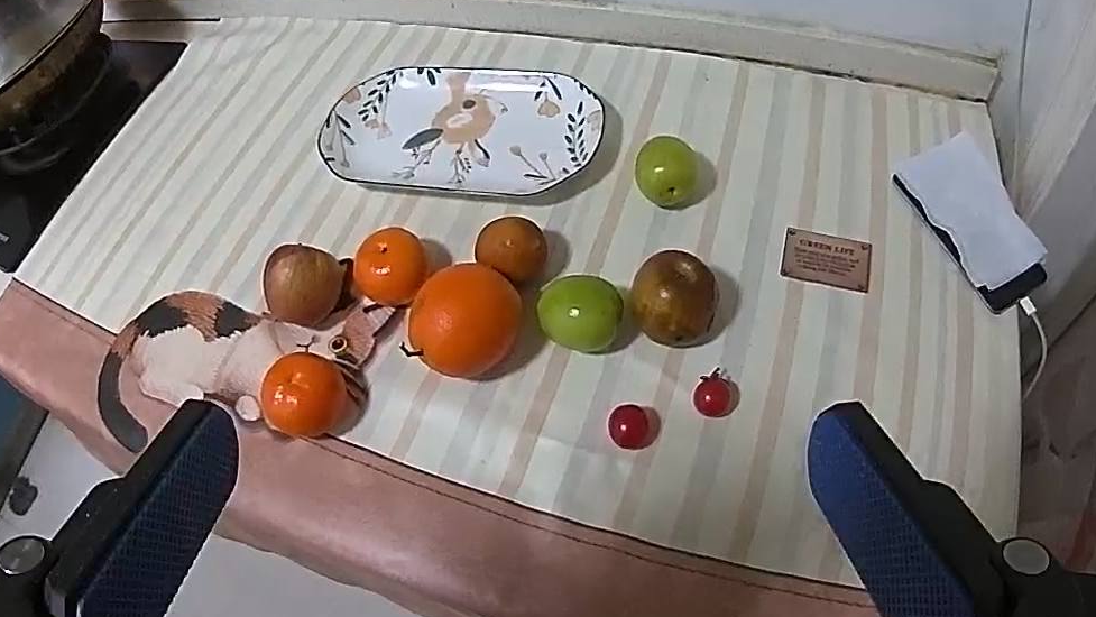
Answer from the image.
Prompt: If a detector's box slid from the green apple seen at (579, 314) onto the reddish-brown apple seen at (304, 284) by mistake, did it slide left or right?
Response: Left

Prompt: Was the camera aimed too far right to have the folded white cloth seen at (964, 222) centred?
Response: No

Prompt: An arm moving in from the image's right side grabs the first object it reaches horizontally. Which is it, the reddish-brown apple seen at (304, 284) or the brown round fruit seen at (674, 297)?
Response: The brown round fruit

Prompt: Which way could the brown round fruit seen at (674, 297) slide in the image and risk hitting the large orange seen at (467, 320), left or right?
Response: Left

Prompt: Nudge the large orange seen at (467, 320) a little leftward in the picture: are the lidded wok and the large orange seen at (467, 320) then further apart or closer together?
Response: Closer together

Prompt: Which border of the frame, left or right, lies nearest the lidded wok?
Response: Left

